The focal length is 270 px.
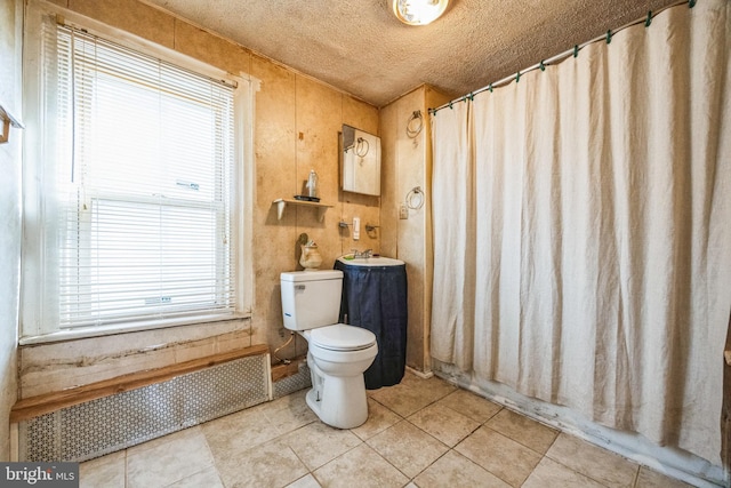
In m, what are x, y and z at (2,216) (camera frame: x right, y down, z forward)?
(-1.42, -0.11, 1.08)

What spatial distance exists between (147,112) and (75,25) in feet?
1.39

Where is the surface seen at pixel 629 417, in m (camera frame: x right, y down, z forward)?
(1.25, 0.82, 1.29)

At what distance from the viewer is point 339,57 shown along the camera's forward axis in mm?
1886

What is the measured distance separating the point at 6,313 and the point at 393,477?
5.75ft

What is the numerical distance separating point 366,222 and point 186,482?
1930 millimetres

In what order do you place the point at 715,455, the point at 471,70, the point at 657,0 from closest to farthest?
1. the point at 715,455
2. the point at 657,0
3. the point at 471,70

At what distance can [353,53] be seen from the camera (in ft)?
6.01

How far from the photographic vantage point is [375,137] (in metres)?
2.45

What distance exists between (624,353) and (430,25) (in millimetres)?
1990

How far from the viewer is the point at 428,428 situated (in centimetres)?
155

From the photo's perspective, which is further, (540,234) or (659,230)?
(540,234)

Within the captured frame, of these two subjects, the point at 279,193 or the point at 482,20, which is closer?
the point at 482,20

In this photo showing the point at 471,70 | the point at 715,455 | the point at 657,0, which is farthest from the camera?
the point at 471,70

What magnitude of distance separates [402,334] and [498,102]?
5.61 ft

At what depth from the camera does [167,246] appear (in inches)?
62.0

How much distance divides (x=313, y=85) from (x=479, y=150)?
135 centimetres

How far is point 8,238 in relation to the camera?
3.65 feet

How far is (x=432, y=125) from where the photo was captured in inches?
86.0

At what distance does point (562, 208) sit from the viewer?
1.50 meters

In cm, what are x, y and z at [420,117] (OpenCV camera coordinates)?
(45, -102, 221)

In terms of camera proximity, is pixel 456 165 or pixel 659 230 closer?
pixel 659 230

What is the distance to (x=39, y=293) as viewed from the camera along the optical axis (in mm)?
1246
